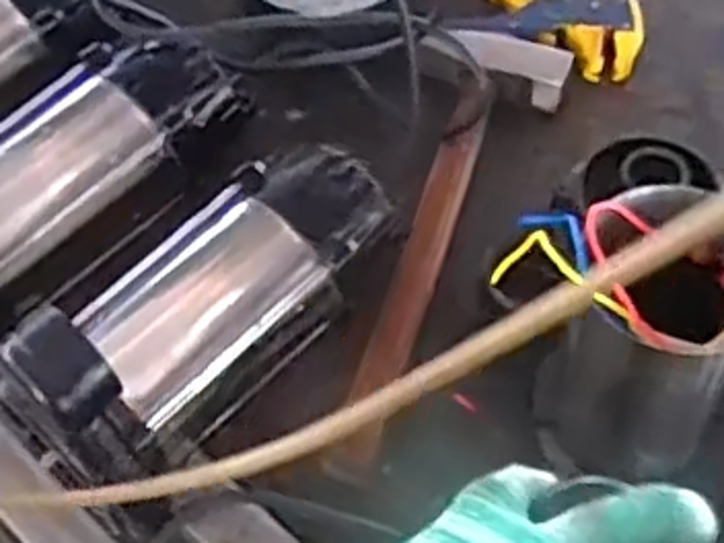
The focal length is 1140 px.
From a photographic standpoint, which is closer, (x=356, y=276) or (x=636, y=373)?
(x=636, y=373)

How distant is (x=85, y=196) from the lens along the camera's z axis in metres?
0.670

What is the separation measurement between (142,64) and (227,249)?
0.141 meters

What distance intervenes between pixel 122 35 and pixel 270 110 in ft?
0.403

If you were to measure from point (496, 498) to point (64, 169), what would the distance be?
38.6 centimetres

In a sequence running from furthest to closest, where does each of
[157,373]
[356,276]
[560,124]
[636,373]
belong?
[560,124] > [356,276] > [157,373] > [636,373]

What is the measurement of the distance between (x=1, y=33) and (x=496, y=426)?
1.306 ft

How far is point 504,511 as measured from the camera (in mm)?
380

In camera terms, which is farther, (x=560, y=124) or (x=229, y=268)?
(x=560, y=124)

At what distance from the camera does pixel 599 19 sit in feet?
2.607

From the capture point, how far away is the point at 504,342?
417mm

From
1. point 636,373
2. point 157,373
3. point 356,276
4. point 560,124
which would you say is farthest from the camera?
point 560,124

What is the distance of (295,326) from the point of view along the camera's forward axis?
0.648 metres

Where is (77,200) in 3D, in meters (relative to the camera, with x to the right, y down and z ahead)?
(-0.166, -0.042, 0.669)

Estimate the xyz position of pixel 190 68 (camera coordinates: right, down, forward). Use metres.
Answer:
(-0.106, -0.125, 0.704)

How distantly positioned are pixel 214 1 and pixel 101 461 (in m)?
0.372

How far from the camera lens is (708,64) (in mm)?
797

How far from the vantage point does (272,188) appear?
0.653 meters

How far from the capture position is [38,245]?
0.659 metres

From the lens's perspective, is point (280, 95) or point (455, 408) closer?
point (455, 408)

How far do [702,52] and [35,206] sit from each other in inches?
18.39

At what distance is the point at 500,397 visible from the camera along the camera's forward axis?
2.143 ft

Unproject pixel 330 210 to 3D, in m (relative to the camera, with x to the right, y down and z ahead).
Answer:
(-0.018, -0.034, 0.646)
